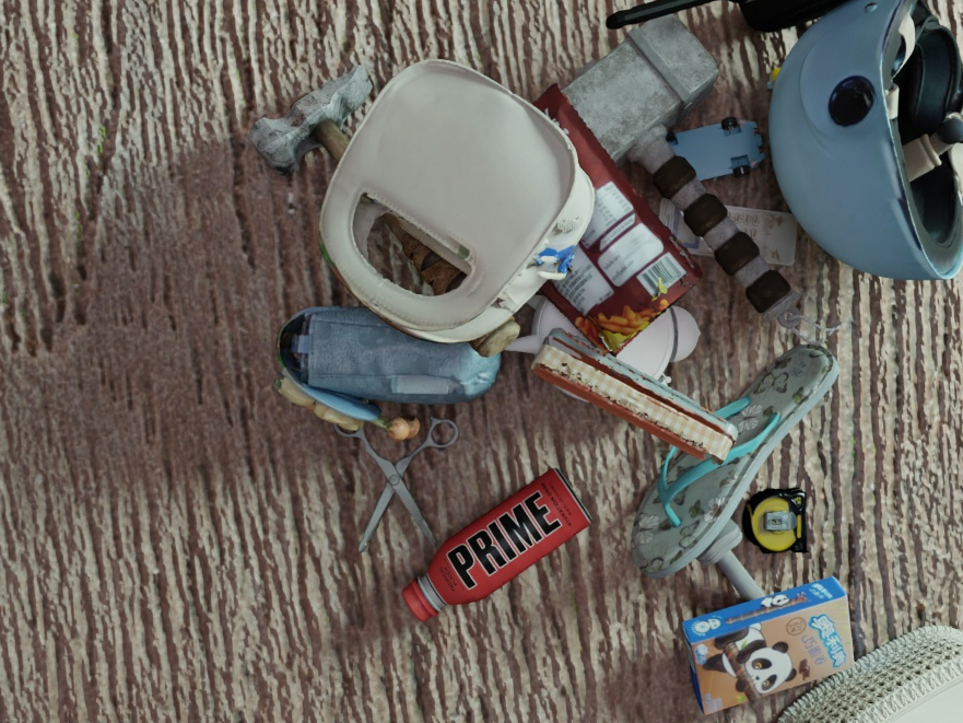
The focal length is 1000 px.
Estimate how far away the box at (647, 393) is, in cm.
84.7
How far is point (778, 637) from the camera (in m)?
0.91
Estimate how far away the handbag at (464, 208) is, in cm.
79.8
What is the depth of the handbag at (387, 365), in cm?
87.3
